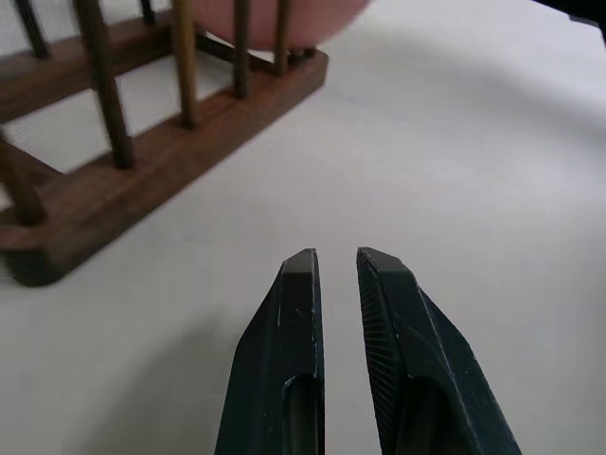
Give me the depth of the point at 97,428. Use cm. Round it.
~10 cm.
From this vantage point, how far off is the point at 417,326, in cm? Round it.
~7 cm.
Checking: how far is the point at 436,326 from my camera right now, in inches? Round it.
~3 in.
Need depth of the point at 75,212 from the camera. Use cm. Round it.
~13 cm.
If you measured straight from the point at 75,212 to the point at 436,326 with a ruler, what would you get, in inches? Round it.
~5 in.
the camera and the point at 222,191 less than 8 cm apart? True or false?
False.
